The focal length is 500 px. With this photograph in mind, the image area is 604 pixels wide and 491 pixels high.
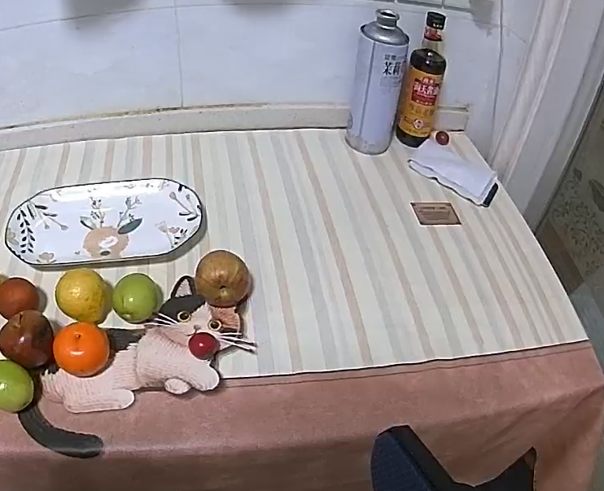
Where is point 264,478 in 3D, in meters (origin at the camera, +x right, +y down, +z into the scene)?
(-0.033, 0.265, 0.535)

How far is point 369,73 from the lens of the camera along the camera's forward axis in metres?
0.77

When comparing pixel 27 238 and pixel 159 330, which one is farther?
pixel 27 238

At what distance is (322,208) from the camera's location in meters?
0.76

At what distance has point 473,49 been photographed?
855 millimetres

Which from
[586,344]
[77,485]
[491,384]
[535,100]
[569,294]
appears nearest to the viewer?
[77,485]

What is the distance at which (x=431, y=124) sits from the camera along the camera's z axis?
89.3 centimetres

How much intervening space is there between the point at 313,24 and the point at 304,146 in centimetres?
21.3

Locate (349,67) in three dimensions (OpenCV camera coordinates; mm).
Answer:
(96, -310, 848)

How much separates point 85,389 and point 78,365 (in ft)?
0.10

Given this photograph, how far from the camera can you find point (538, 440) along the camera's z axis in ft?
2.18

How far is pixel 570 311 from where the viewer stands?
69.4cm

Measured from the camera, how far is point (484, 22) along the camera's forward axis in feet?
2.68

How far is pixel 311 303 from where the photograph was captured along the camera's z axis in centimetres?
63.5

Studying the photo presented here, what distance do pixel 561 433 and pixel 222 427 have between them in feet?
1.82

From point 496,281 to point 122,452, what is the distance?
559 mm

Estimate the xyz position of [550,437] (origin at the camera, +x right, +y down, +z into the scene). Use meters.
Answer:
(0.438, 0.297, 0.727)

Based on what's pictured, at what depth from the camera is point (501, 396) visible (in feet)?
1.89

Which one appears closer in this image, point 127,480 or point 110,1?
point 127,480

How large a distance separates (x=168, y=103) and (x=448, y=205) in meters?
0.50

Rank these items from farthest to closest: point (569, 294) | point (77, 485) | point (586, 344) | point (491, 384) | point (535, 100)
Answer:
point (569, 294), point (535, 100), point (586, 344), point (491, 384), point (77, 485)

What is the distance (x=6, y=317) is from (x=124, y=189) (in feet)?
0.88
